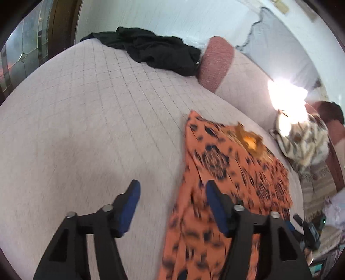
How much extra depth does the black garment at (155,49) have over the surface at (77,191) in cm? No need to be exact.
~19 cm
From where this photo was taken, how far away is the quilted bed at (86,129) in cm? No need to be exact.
~18 cm
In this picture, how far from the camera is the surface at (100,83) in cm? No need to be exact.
~25 cm
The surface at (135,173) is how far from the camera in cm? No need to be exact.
~19 cm
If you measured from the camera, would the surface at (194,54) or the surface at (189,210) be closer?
the surface at (189,210)
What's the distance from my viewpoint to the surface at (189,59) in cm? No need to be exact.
~37 cm
